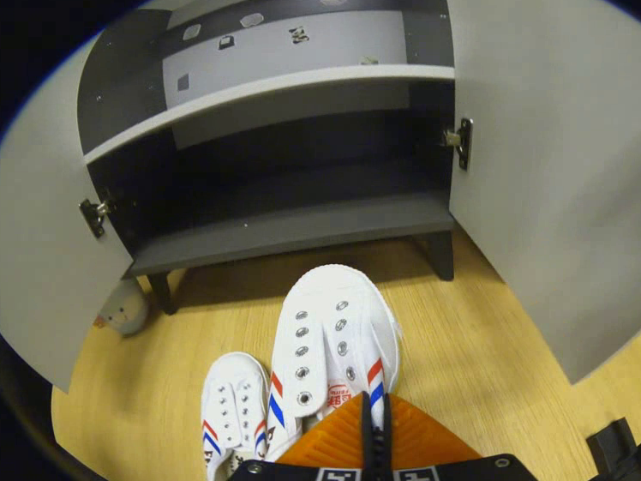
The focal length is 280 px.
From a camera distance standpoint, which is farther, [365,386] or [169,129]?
[169,129]

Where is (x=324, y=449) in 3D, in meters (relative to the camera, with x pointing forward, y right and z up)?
(0.074, -0.004, -0.089)

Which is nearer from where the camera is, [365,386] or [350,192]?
[365,386]

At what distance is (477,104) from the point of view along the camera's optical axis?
192 millimetres

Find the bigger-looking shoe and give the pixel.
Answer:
(328,339)

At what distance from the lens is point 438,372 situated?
0.266 metres

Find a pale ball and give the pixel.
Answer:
[122,309]

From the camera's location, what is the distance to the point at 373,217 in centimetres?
33.2

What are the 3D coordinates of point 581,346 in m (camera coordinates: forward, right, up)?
(0.103, 0.171, -0.077)

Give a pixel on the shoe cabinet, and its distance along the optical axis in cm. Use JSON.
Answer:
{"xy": [285, 232], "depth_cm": 33.6}

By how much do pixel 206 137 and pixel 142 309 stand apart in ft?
1.409

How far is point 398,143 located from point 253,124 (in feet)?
1.075

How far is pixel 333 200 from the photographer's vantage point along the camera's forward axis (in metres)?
0.390

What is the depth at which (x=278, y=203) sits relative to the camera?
0.410 meters

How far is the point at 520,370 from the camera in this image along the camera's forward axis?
0.231 metres

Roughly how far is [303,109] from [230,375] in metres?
0.560

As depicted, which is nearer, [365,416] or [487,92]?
[365,416]

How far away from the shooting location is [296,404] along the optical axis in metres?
0.131

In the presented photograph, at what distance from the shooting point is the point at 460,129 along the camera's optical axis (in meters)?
0.232

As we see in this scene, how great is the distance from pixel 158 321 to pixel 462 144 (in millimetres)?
566
